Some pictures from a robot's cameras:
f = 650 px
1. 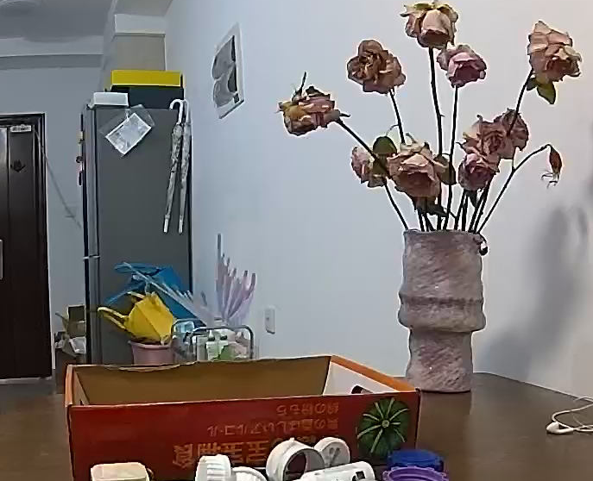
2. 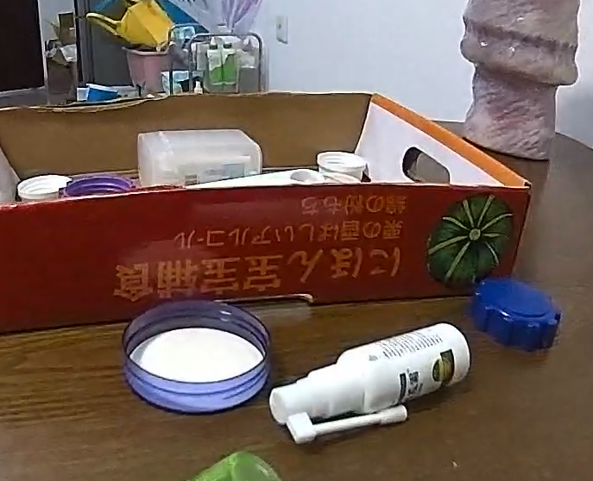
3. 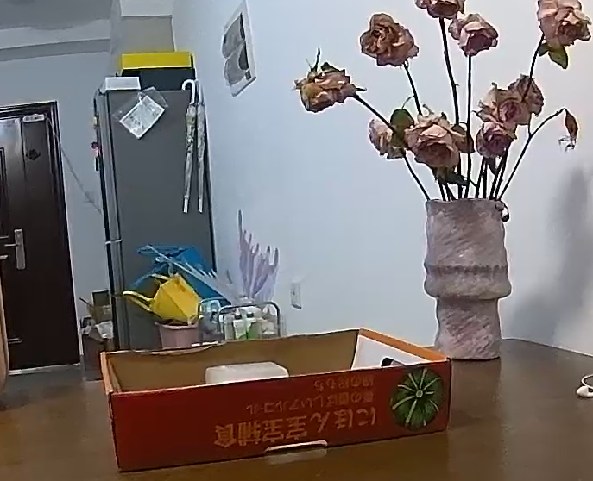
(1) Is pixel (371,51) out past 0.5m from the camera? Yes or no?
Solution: Yes.
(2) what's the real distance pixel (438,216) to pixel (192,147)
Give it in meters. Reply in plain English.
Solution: Pixel (192,147) lies at a distance from pixel (438,216) of about 2.60m.
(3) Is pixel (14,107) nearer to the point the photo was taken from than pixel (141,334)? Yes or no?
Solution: No.
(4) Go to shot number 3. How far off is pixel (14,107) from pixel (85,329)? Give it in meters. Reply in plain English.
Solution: As the crow flies, pixel (85,329) to pixel (14,107) is 1.87m.
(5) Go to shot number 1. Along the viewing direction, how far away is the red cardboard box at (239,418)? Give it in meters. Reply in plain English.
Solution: The red cardboard box at (239,418) sits 0.53m from the camera.
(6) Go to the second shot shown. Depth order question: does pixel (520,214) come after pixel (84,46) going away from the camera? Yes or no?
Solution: No.
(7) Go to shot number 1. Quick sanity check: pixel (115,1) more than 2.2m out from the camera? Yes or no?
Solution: Yes.
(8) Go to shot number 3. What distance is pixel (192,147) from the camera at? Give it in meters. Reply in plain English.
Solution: The range from the camera to pixel (192,147) is 3.41m.
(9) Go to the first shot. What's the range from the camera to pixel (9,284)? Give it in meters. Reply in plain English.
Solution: Seen from the camera, pixel (9,284) lies at a depth of 4.62m.
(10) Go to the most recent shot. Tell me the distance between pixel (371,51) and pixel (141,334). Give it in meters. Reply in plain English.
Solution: Pixel (141,334) lies at a distance from pixel (371,51) of about 2.76m.
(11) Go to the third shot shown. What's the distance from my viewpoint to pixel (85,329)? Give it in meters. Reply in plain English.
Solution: The distance between the lens and pixel (85,329) is 4.59m.
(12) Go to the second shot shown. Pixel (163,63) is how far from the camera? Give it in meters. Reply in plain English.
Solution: Seen from the camera, pixel (163,63) lies at a depth of 2.51m.
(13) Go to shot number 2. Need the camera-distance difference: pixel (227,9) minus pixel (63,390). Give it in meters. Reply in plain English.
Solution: The front-to-back separation from pixel (63,390) back to pixel (227,9) is 2.17m.
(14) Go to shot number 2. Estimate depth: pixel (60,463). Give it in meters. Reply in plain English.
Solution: Pixel (60,463) has a depth from the camera of 0.22m.
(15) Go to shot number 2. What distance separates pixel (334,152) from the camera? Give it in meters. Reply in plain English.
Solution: Measured from the camera, pixel (334,152) is 0.55m away.
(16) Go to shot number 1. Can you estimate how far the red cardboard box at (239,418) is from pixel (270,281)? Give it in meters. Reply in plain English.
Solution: Measured point to point, pixel (270,281) and the red cardboard box at (239,418) are 1.78m apart.
